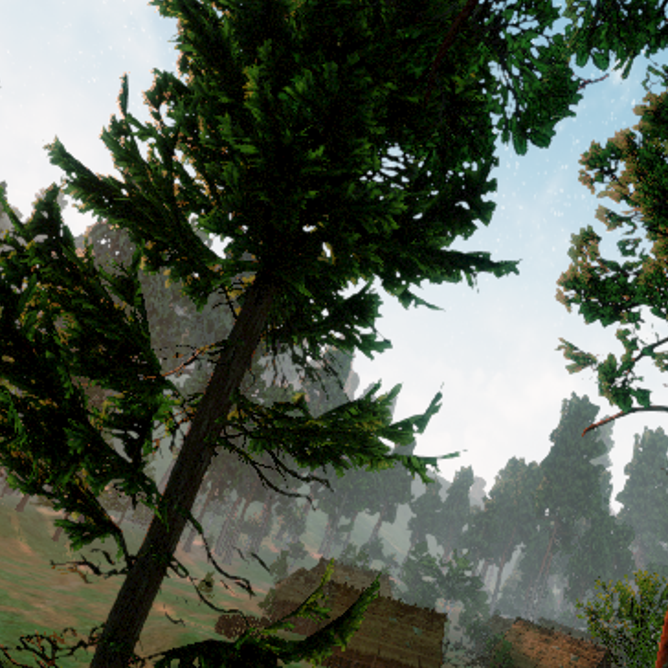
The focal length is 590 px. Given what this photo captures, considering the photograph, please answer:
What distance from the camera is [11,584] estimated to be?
162 ft

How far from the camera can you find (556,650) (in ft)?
205

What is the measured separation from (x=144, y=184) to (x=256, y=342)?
411cm

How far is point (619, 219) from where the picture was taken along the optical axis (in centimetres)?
2047

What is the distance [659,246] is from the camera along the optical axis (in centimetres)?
1585

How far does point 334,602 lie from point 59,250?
53466mm

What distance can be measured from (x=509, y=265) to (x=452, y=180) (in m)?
2.37

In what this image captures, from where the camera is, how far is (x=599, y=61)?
40.4ft

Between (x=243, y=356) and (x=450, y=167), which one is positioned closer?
(x=450, y=167)

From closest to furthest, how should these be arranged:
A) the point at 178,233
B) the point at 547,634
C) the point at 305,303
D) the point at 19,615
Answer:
the point at 178,233, the point at 305,303, the point at 19,615, the point at 547,634

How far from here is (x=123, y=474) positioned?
9.33 meters

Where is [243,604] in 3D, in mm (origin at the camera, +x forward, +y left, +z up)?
(70314, 10500, -32969)

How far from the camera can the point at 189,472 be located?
12606mm

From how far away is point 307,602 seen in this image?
36.2 feet

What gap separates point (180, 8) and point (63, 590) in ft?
182

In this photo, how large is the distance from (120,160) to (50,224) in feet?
5.83

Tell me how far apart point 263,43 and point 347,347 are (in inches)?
266

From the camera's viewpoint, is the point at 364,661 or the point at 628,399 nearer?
the point at 628,399

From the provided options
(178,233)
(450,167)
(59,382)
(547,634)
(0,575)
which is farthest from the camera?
(547,634)

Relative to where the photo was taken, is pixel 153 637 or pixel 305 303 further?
pixel 153 637

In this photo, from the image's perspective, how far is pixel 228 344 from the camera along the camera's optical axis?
13.3 m

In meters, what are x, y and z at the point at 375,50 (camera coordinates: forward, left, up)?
(12.11, -0.94, 5.44)

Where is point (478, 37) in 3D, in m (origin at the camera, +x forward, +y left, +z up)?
(9.91, -2.45, 4.79)
